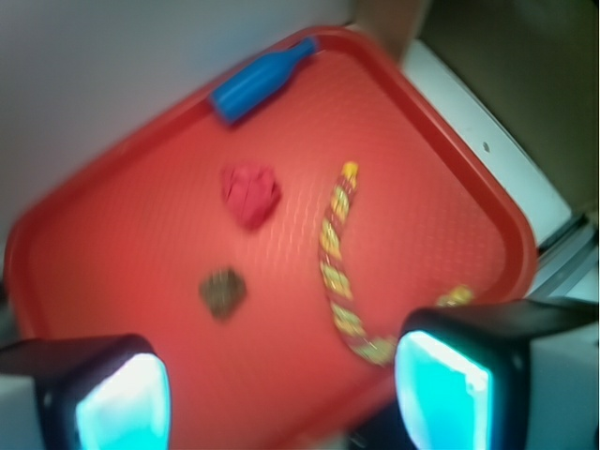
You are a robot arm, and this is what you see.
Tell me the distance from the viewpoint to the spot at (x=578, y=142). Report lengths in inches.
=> 8.6 inches.
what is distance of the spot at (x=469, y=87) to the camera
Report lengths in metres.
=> 0.289 metres.
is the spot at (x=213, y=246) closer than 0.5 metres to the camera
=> Yep.
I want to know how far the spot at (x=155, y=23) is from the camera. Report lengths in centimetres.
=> 22.3 centimetres.
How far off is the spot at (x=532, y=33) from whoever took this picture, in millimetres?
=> 203 millimetres.
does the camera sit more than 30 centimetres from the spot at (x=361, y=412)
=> Nope.
